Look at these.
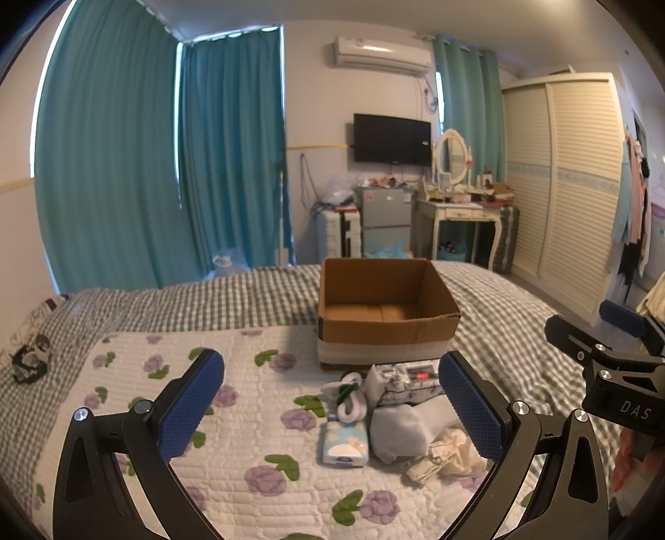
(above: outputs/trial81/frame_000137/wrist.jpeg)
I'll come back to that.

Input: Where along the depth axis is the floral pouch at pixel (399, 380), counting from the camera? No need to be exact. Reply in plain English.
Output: In camera coordinates, the floral pouch at pixel (399, 380) has a depth of 0.29 metres.
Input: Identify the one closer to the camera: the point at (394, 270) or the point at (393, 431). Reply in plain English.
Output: Depth-wise, of the point at (394, 270) and the point at (393, 431), the nearer is the point at (393, 431).
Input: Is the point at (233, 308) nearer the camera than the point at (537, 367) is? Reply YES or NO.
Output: NO
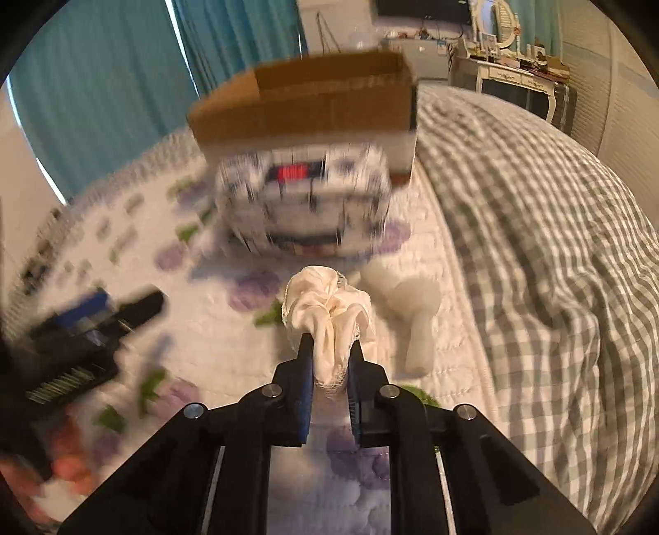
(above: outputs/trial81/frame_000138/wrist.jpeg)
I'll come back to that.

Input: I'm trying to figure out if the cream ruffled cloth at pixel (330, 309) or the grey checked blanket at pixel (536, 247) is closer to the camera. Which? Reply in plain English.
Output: In the comparison between the cream ruffled cloth at pixel (330, 309) and the grey checked blanket at pixel (536, 247), the closer to the camera is the cream ruffled cloth.
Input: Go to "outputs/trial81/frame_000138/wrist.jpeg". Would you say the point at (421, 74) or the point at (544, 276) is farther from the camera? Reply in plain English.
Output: Of the point at (421, 74) and the point at (544, 276), the one sitting further away is the point at (421, 74).
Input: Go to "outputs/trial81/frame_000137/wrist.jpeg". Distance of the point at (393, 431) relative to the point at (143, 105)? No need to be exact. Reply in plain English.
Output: Going straight from the point at (143, 105) to the point at (393, 431) covers 2.01 metres.
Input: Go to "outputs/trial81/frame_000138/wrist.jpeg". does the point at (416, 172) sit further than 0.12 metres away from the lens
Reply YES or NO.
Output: YES
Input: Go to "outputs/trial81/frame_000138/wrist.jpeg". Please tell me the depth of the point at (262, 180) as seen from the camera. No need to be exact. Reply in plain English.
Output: Along the camera's viewing axis, the point at (262, 180) is 0.15 metres out.
